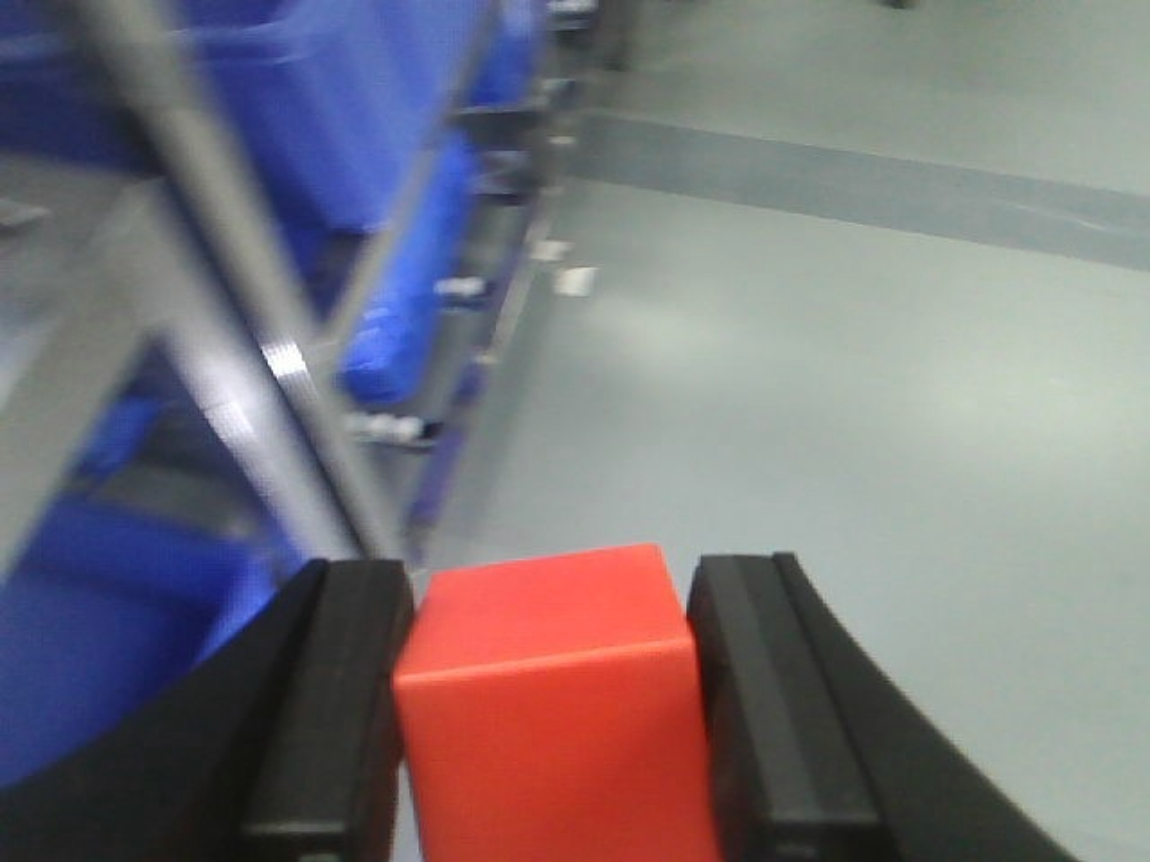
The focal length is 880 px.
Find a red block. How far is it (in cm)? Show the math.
Position in the image: (548, 672)
Edges: (405, 733), (699, 701)
Apparent span = √((699 - 405)² + (733 - 701)²) = 296 px
Actual span ≈ 3.4 cm
Distance = focal length · actual span / apparent span = 880 · 3.4 / 296 = 10.1 cm
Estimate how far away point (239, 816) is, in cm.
7.8
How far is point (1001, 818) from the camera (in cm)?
7.0
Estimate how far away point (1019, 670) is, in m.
1.114
